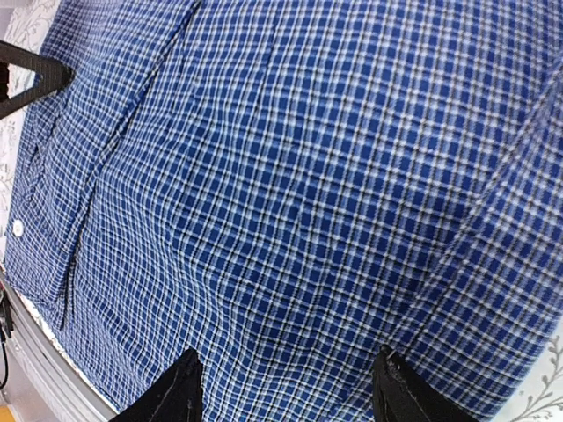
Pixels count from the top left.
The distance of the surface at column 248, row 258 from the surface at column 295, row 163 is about 4 cm.
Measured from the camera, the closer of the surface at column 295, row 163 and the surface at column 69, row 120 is the surface at column 295, row 163.
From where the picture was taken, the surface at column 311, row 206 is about 10 cm away.
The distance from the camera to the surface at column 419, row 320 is 9 cm.
